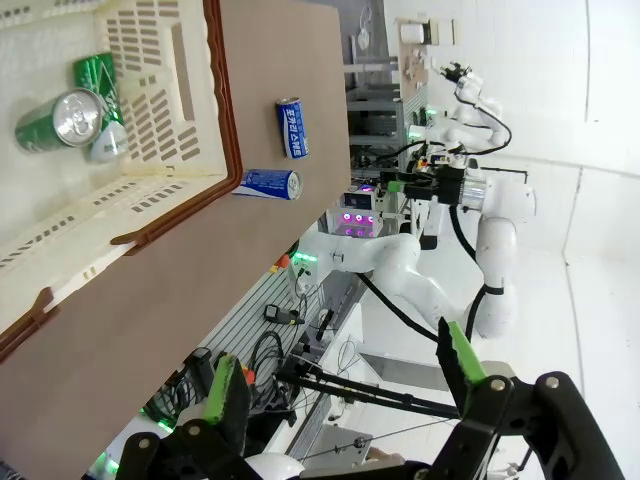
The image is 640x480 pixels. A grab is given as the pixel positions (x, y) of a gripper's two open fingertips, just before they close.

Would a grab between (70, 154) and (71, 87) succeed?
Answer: Yes

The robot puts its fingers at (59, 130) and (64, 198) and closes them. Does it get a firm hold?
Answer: No

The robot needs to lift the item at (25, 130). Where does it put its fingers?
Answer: [[63, 83], [73, 156]]

